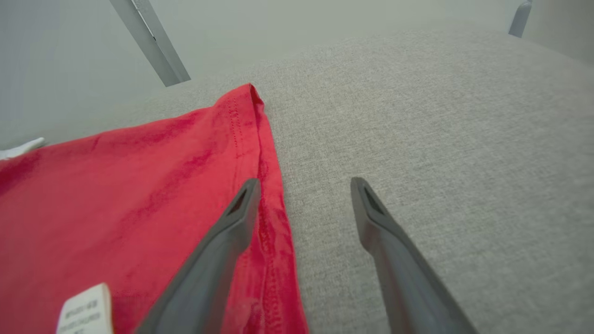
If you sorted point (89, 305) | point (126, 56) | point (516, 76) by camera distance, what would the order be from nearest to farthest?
1. point (89, 305)
2. point (516, 76)
3. point (126, 56)

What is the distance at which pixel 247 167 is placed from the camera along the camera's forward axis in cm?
14.7

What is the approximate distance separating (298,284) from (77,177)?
183 mm

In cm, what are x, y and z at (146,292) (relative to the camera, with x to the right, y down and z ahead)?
(-7.2, 5.9, 10.7)

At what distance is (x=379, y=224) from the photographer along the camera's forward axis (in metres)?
0.079

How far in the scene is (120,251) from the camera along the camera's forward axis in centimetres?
12.3

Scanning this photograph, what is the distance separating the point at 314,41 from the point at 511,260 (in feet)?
1.989

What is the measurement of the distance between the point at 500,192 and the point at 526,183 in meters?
0.016

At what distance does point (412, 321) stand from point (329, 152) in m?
0.107

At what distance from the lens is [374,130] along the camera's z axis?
0.516 feet

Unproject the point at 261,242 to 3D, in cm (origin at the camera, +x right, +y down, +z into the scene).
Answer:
(-1.7, 3.7, 11.3)

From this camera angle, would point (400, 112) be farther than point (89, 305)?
Yes

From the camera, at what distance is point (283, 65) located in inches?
10.73

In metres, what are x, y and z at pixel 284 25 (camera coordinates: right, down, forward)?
(-0.032, -0.343, 0.548)

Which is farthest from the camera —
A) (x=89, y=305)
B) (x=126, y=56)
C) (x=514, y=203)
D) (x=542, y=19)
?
(x=542, y=19)

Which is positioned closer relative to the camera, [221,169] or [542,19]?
[221,169]

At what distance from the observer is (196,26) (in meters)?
0.520

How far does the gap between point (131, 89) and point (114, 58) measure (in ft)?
0.268

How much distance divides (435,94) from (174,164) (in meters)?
0.199

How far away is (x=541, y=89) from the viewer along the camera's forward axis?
15.9 centimetres

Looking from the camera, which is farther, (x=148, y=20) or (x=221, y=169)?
(x=148, y=20)

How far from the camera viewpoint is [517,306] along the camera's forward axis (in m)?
0.083

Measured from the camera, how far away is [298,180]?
0.139m
